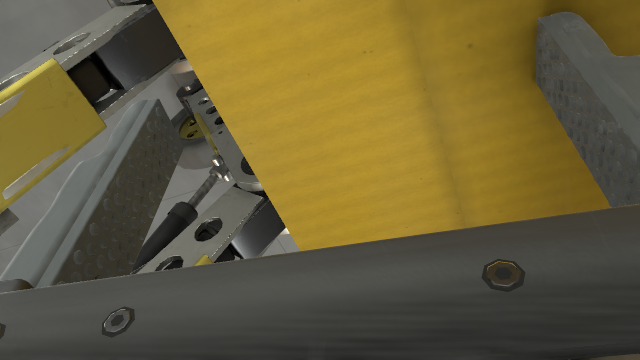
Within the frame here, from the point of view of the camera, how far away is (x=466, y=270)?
0.06 meters

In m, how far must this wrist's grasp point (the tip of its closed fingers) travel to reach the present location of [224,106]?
0.04

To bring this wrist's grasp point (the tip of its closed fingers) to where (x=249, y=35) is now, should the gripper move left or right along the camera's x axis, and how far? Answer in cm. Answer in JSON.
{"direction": "left", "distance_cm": 2.6}

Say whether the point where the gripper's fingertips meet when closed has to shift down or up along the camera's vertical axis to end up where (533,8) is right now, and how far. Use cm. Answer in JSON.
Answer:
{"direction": "up", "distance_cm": 1.8}

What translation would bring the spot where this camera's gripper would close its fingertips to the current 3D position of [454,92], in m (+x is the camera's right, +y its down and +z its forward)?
(0.034, 0.001, -0.001)

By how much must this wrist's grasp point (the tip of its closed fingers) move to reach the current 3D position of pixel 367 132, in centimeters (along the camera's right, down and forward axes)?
(0.9, 1.2, 0.8)

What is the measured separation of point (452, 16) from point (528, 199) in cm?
7.5

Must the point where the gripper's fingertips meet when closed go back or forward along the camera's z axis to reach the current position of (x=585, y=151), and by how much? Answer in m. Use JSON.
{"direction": "back", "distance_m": 0.037}

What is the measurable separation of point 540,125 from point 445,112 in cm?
3.0

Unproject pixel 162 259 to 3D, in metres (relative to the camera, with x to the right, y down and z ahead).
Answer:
(-0.175, 0.089, 0.555)

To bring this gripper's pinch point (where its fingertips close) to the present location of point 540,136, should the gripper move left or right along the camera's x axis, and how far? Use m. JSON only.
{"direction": "right", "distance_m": 0.063}

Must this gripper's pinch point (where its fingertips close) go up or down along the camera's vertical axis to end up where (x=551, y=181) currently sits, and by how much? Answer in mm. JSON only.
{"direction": "down", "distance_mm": 28}

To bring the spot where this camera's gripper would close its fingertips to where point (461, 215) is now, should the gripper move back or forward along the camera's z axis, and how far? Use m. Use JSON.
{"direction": "forward", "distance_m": 0.031}

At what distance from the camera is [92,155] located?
1.16m

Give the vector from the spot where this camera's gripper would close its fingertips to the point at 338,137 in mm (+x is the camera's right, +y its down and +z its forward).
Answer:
(-1, 14, 10)

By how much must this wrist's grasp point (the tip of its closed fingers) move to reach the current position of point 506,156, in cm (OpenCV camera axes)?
(5.4, 2.0, 1.3)

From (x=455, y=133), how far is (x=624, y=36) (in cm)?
5.2

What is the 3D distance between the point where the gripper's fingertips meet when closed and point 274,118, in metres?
0.02

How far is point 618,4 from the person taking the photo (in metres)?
0.13

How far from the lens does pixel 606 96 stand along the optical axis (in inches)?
3.96
